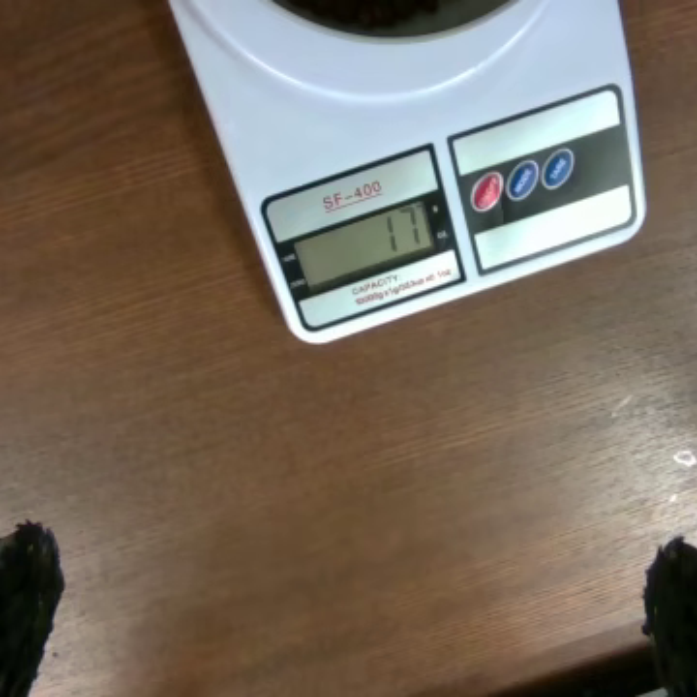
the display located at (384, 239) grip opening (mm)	19
